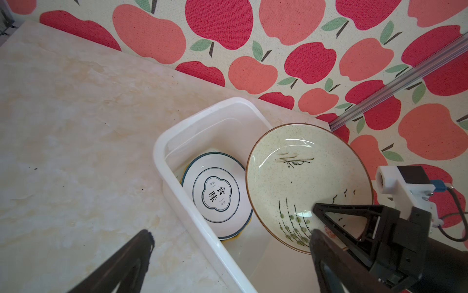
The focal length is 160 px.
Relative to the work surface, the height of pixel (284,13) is 262 millimetres.
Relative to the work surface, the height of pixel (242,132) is 115 millimetres.
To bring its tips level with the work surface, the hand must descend 302 millimetres.
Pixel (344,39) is 286 millimetres above the work surface.
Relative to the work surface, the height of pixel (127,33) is 50 millimetres.
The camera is 399 millimetres above the work surface.
